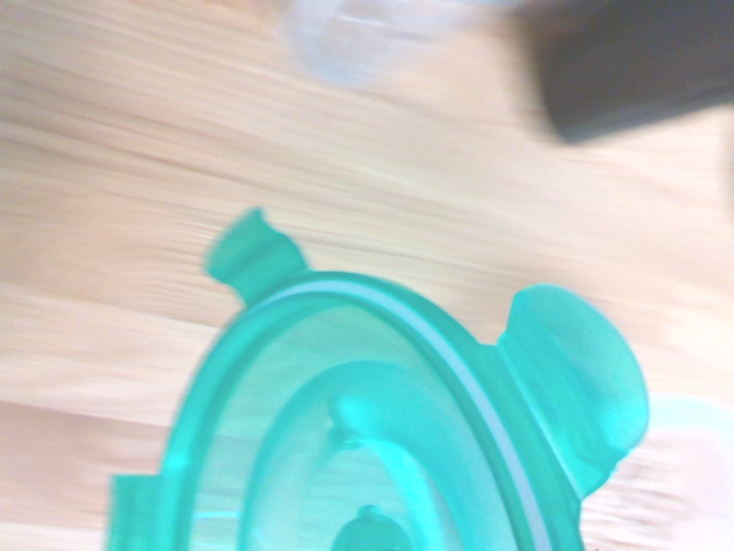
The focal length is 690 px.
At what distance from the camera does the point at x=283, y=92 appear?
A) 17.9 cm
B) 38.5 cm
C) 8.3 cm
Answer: B
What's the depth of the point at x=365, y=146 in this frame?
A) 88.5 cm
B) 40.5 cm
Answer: B
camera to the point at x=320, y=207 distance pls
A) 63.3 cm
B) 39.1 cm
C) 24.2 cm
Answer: B
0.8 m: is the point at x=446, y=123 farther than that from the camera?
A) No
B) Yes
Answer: A
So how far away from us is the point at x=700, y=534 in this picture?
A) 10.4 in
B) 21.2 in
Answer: B
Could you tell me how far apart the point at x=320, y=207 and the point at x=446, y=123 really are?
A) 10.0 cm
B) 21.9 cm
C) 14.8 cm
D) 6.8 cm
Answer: A
